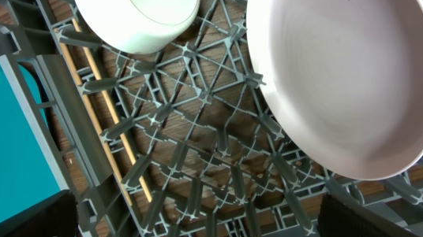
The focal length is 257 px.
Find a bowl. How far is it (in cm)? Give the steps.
Pixel: (137, 2)
Edges: (80, 12), (197, 12)
Span in pixels = 197 - 80 = 117 px
True span ~ 10.1 cm
Depth = focal length * true span / span in pixels = 257 * 10.1 / 117 = 22.2 cm
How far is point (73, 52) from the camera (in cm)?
31.9
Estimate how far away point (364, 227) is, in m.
0.070
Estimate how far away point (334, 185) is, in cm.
31.8
